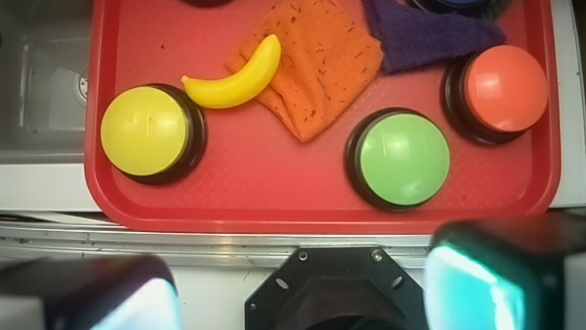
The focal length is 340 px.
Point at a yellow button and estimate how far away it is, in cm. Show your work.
Position in the image: (145, 125)
Edge pixels: (104, 151), (183, 111)
Size in the image = √((183 − 104)² + (151 − 111)²) = 89 px
Physical size ≈ 6.7 cm
Depth = focal length × physical size / size in the image = 340 × 6.7 / 89 = 25.6 cm
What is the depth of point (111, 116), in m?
0.244
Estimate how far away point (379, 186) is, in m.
0.256
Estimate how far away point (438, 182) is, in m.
0.253
